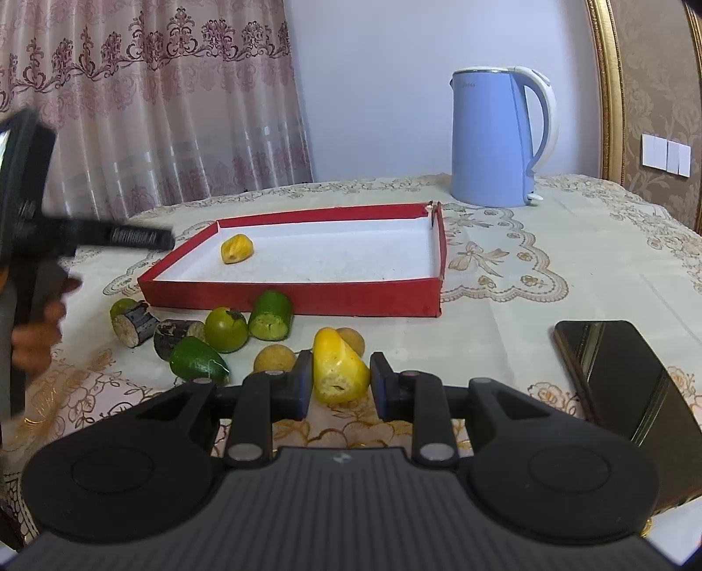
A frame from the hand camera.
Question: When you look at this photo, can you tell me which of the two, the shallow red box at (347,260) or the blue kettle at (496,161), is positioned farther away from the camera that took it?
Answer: The blue kettle.

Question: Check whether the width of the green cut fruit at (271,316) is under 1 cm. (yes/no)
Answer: No.

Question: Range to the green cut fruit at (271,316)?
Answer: 24.1 cm.

